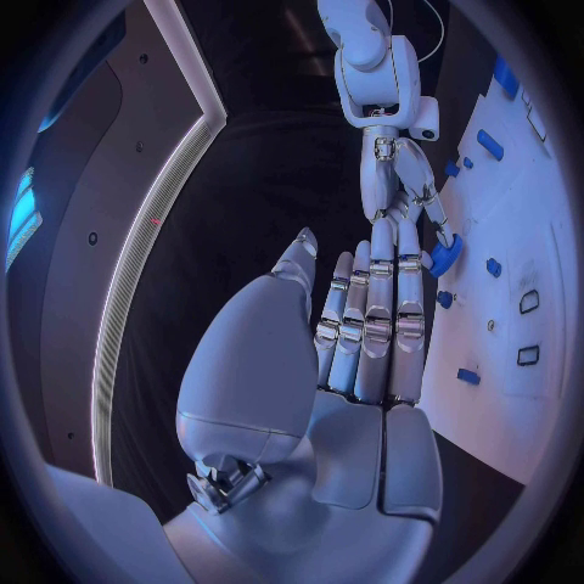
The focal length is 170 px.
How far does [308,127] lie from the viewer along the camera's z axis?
0.746 metres

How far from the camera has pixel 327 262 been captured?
552 mm

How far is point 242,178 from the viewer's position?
77.4cm

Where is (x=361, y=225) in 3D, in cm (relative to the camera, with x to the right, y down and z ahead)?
(23.8, -18.8, 54.9)

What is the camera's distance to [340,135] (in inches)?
26.67

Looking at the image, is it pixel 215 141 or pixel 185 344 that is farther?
pixel 215 141

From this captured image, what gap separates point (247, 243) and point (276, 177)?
29.5 centimetres

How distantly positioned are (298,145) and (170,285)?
0.884 m

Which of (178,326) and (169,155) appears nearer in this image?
(178,326)

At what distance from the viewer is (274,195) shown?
683 millimetres

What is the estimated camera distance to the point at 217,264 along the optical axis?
2.231ft

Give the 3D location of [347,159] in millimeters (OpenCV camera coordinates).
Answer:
(231, -466, 630)

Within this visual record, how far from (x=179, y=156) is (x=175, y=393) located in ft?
4.224

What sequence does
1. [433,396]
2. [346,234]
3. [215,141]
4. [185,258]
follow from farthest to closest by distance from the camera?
[215,141] → [185,258] → [346,234] → [433,396]

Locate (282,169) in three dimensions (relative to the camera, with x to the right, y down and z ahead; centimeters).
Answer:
(-5.7, -45.9, 70.7)

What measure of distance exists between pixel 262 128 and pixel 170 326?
106.6 centimetres

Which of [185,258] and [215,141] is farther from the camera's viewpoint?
[215,141]

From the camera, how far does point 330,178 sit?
0.628 meters

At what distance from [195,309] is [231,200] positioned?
45.9 cm

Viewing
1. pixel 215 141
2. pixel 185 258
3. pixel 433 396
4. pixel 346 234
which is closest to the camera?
pixel 433 396

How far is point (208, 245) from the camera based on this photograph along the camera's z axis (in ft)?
2.377

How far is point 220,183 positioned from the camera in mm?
825

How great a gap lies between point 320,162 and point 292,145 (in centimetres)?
19.9
